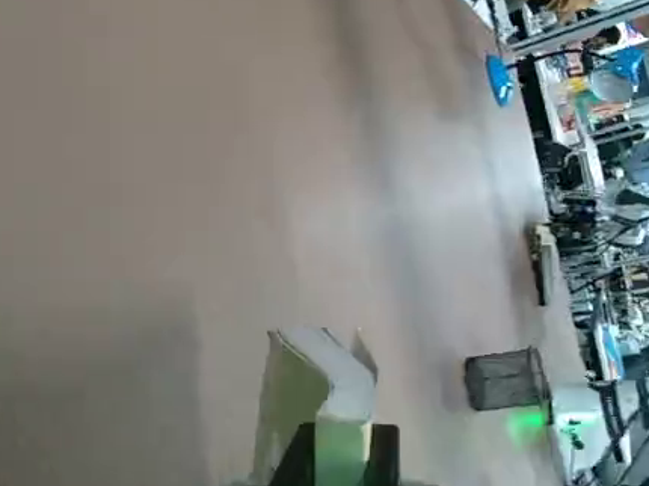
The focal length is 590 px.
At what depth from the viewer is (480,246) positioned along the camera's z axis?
104.5 centimetres

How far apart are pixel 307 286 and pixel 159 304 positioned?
17.1cm

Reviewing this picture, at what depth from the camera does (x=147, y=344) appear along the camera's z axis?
13.72 inches

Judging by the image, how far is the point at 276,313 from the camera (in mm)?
466

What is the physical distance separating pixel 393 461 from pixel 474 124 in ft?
3.812

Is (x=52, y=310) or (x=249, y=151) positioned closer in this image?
(x=52, y=310)

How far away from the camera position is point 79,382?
30.5 cm

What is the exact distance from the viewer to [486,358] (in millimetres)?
828

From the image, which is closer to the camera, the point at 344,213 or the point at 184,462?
the point at 184,462

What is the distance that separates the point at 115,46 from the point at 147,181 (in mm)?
87

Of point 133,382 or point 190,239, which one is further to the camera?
point 190,239

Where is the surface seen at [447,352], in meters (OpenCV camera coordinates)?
(0.167, 0.149, 0.779)

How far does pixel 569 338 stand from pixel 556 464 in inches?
23.96

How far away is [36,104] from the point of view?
0.322 metres

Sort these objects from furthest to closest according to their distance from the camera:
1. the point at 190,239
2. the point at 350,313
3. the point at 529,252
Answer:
the point at 529,252
the point at 350,313
the point at 190,239

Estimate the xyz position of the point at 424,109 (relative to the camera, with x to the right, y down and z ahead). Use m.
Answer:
(0.159, -0.210, 0.919)

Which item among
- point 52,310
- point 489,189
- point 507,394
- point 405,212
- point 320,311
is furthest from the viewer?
point 489,189

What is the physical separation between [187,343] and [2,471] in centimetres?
13.0

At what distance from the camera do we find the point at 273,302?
0.465 metres

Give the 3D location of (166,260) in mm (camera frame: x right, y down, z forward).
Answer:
(-98, 11, 376)

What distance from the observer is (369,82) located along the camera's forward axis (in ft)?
2.412

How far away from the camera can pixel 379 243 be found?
25.94 inches
